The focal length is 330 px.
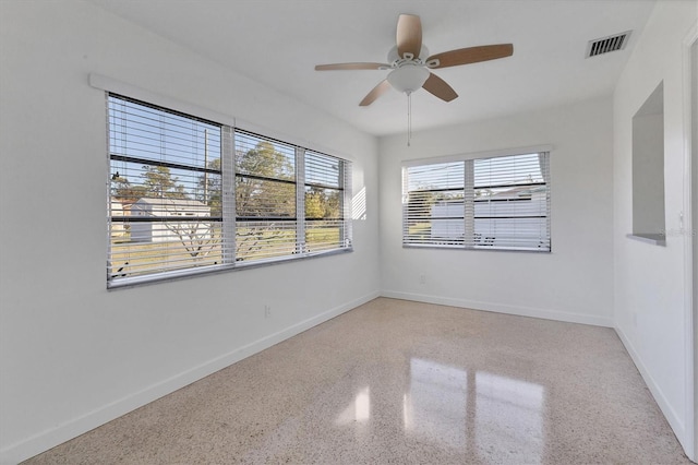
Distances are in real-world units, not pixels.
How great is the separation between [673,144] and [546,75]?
1.49 m

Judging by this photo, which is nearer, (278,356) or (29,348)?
(29,348)

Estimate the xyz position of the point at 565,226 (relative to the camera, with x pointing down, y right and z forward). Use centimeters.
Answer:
(-7, 261, 398)

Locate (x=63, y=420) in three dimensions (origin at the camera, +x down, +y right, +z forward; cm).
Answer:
(109, -165, 191)

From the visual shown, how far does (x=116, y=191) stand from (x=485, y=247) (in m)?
4.16

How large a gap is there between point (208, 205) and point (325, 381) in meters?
1.72

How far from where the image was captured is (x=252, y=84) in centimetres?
311

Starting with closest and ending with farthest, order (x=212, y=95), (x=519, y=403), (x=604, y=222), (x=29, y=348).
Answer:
(x=29, y=348) < (x=519, y=403) < (x=212, y=95) < (x=604, y=222)

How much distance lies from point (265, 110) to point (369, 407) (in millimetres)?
2771

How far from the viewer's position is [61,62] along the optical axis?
1.93m

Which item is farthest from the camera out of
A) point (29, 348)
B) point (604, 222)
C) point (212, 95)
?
point (604, 222)

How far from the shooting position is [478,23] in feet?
7.43

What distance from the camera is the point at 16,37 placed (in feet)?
5.81

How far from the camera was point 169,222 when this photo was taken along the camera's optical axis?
8.21 ft

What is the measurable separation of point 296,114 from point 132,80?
167cm

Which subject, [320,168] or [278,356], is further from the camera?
[320,168]

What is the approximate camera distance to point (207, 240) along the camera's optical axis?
278 cm

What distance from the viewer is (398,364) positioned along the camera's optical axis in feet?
9.45

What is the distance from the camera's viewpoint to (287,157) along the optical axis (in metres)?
3.59

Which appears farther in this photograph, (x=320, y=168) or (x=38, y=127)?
(x=320, y=168)

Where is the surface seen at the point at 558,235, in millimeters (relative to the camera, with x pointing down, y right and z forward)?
(33, 2559, 4020)

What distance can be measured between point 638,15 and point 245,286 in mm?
3583

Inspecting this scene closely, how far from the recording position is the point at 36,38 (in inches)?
72.3
